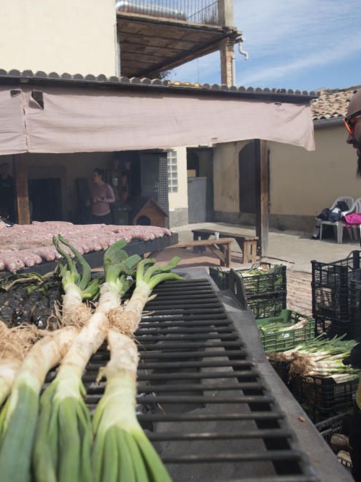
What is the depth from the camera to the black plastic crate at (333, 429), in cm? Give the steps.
Opposite edges: (316, 428), (352, 415)
Real size parallel to the image plane ≈ 28.9 cm
Size in the image = sqrt((352 - 316)^2 + (428 - 415)^2) = 38 px
Focal length ≈ 440 px
Depth = focal length * real size / size in the image = 440 * 28.9 / 38 = 334.6 cm
